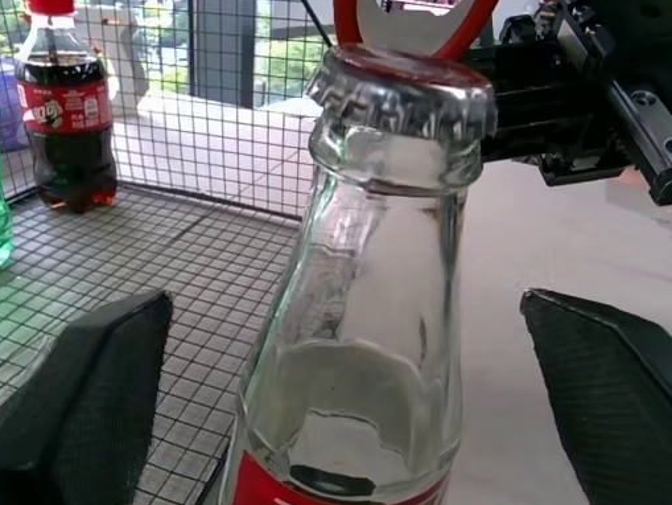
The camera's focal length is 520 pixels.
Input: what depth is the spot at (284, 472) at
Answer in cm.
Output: 10.2 centimetres
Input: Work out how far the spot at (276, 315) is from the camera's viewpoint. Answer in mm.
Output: 105 millimetres
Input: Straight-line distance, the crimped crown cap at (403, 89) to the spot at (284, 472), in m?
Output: 0.075 metres
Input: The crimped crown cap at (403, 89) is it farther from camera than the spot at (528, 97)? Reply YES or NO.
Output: NO
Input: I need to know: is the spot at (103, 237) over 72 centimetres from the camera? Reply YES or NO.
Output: NO
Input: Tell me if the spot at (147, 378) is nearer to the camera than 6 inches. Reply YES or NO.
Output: YES
